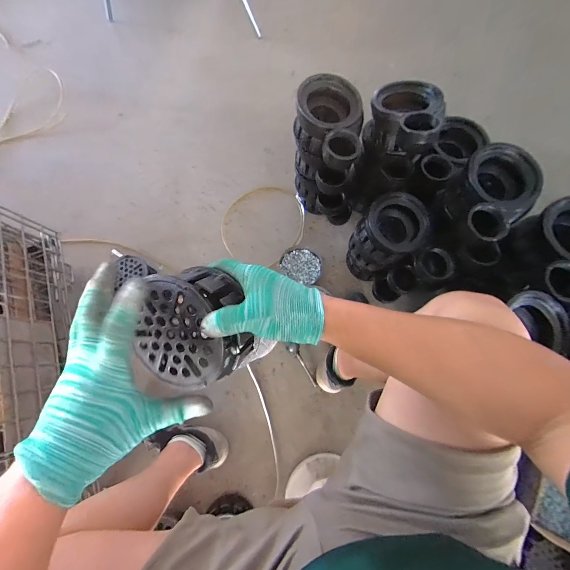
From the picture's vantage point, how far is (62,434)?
219 mm

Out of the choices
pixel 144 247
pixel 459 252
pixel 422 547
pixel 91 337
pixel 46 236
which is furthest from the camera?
pixel 144 247

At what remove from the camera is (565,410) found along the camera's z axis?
8.73 inches

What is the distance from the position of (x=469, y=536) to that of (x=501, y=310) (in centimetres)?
26.5

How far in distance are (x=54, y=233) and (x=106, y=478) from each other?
656 millimetres

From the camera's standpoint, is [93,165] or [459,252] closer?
[459,252]

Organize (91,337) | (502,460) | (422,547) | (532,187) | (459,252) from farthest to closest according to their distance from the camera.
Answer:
(459,252) → (532,187) → (502,460) → (422,547) → (91,337)

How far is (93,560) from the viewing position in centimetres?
34.0

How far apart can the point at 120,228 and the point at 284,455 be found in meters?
0.919

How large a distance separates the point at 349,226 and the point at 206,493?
0.860m

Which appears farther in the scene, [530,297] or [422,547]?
[530,297]

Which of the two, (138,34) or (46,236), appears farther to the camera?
(138,34)

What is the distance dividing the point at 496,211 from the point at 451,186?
127 mm

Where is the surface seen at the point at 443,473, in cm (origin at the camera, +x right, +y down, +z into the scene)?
(19.1, 22.8, 33.3)

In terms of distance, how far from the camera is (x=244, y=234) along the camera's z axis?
35.24 inches

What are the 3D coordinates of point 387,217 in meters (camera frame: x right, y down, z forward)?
(0.253, -0.166, 0.679)

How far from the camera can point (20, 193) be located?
0.975 m

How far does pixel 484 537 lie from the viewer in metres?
0.317

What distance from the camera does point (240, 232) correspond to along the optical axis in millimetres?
893

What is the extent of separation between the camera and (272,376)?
0.798 m

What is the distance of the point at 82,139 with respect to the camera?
1025mm

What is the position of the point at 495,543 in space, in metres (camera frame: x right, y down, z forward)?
(0.242, 0.296, 0.316)

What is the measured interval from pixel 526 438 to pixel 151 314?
0.390 metres
